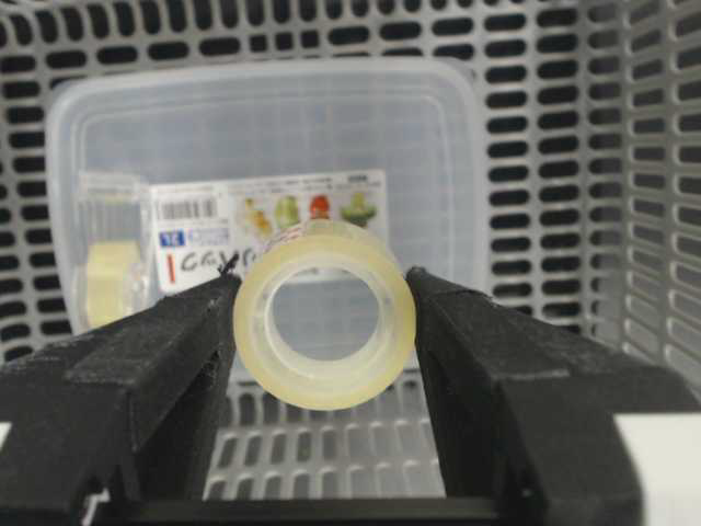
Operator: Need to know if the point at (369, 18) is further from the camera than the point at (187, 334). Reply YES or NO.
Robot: YES
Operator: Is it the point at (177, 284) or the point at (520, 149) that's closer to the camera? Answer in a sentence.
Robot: In the depth comparison of the point at (177, 284) and the point at (520, 149), the closer one is the point at (177, 284).
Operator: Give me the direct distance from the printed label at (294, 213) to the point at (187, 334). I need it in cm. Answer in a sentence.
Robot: The straight-line distance between the printed label at (294, 213) and the point at (187, 334) is 21.4cm.
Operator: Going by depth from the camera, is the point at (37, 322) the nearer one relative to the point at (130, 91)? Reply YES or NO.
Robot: NO
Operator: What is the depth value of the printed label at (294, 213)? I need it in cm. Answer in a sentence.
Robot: From the lens, the printed label at (294, 213) is about 33.2cm away.
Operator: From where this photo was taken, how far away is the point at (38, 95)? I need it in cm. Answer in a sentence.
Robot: Relative to the camera, the point at (38, 95) sits at a depth of 37.2cm.
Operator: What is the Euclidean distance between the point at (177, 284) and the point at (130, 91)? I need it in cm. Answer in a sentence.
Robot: The segment joining the point at (177, 284) and the point at (130, 91) has a length of 9.2cm.
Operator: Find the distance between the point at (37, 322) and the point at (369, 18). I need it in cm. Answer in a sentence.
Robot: distance from the point at (37, 322) to the point at (369, 18) is roughly 24.9cm
